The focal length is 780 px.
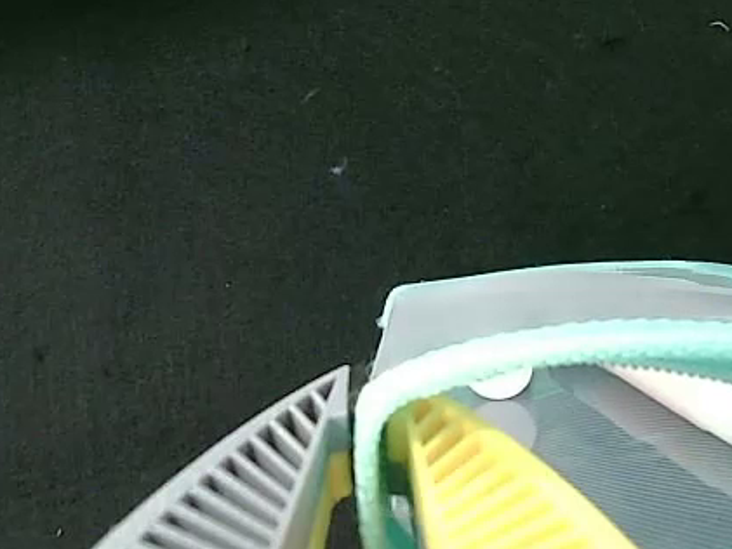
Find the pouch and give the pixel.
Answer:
(647, 313)

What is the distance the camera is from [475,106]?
0.333 metres

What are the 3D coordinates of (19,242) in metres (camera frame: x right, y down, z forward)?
(-0.145, -0.014, 0.342)

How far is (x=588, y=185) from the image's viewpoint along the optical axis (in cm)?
31.5

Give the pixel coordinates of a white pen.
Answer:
[682,402]

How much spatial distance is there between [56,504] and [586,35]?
0.288 m

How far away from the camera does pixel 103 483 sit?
0.288 m

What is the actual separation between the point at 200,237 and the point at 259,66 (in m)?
0.089

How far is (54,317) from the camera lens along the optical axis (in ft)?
1.056

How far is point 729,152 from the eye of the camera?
1.042ft

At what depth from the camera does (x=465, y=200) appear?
0.312 m

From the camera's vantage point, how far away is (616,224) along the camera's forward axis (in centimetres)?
30.8

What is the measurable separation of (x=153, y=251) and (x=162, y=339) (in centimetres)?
4.0

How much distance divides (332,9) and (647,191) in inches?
6.62

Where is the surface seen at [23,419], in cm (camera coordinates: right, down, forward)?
(-12.8, 5.4, 30.5)

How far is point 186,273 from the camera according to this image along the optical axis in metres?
0.319
